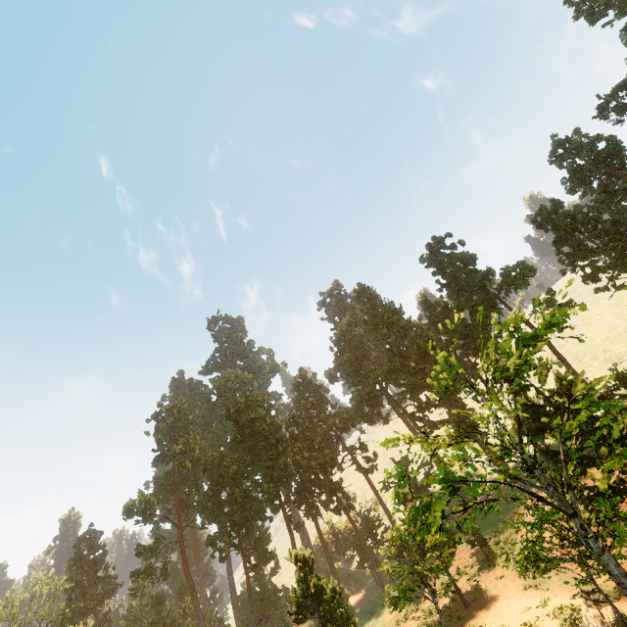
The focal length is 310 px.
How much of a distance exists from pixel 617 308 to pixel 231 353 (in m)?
83.6

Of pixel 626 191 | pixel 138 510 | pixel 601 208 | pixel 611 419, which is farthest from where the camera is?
pixel 138 510

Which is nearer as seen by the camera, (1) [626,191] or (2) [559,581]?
(2) [559,581]

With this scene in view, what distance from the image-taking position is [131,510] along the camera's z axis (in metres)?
42.0

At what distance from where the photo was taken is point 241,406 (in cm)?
4738

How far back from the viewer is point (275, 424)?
45781 mm

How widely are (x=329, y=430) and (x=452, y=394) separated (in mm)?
19386

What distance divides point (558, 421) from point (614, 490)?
9.51 metres

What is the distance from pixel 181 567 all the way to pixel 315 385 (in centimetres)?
5637

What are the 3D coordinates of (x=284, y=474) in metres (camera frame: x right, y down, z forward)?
(-3.68, 20.55, 39.97)

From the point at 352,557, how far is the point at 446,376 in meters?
54.8

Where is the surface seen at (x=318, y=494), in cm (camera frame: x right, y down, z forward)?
(76, 2564, 4447)

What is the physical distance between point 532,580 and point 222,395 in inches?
2088

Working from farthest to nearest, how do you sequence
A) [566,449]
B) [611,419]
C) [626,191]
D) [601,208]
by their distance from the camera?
[601,208]
[626,191]
[611,419]
[566,449]

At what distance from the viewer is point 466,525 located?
12.1 m

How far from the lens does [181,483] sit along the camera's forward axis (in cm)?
4619

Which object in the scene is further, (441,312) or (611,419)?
(441,312)

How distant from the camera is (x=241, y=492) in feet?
132

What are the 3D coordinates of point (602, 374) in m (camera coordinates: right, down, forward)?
(42.02, 8.89, 45.50)

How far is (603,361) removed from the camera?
48469mm

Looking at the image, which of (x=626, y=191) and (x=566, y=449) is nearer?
(x=566, y=449)

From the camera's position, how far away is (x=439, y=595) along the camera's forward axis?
27.7 meters

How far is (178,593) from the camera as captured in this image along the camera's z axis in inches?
1941
